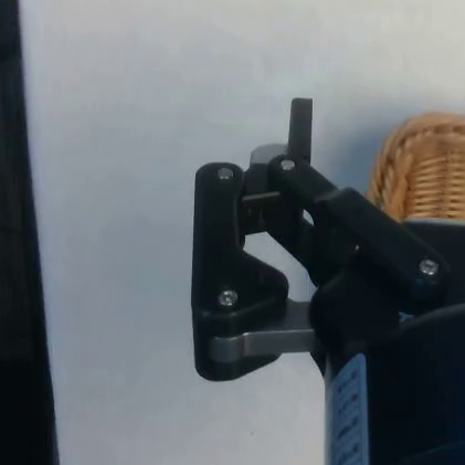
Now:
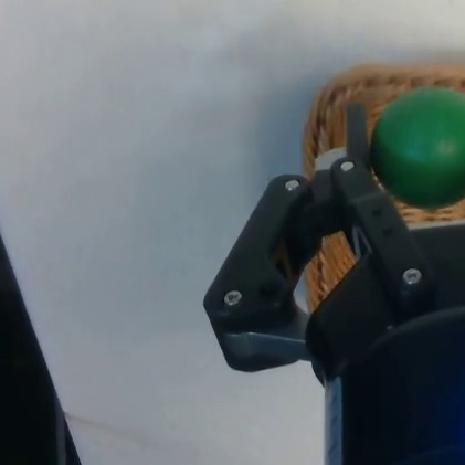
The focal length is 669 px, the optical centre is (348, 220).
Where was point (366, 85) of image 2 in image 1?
[434, 132]
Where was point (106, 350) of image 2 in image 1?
[118, 385]
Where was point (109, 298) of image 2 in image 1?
[134, 329]
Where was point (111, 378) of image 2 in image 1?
[116, 416]
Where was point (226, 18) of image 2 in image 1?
[302, 68]
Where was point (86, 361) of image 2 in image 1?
[95, 396]
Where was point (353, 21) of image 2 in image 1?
[414, 83]
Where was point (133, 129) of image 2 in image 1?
[195, 161]
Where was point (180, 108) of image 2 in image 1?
[244, 146]
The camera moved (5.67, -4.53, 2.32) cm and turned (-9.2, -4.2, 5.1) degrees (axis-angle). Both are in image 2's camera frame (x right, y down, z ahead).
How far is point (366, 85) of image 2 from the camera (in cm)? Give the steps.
Same point in image 1: (434, 132)
Lens distortion: small
With the camera's turn undone = (434, 132) rotated by (9.2, 4.2, -5.1) degrees = (475, 8)
Parallax in x = 475 − 366 = 109 px
Pixels from centre = 475 − 348 = 127 px
Depth = (focal length × move right − pixels from centre × move ahead) / parallax = (669 × 5.67 − 127 × 2.32) / 109 = (3793.23 − 294.64) / 109 = 3498.59 / 109 = 32.1 cm
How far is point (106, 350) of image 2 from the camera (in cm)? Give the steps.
Same point in image 1: (118, 385)
Lens distortion: small
With the camera's turn undone = (118, 385) rotated by (9.2, 4.2, -5.1) degrees = (187, 289)
Parallax in x = 187 − 106 = 81 px
Pixels from centre = 187 − 348 = -161 px
Depth = (focal length × move right − pixels from centre × move ahead) / parallax = (669 × 5.67 − (-161) × 2.32) / 81 = (3793.23 − (-373.52)) / 81 = 4166.75 / 81 = 51.4 cm
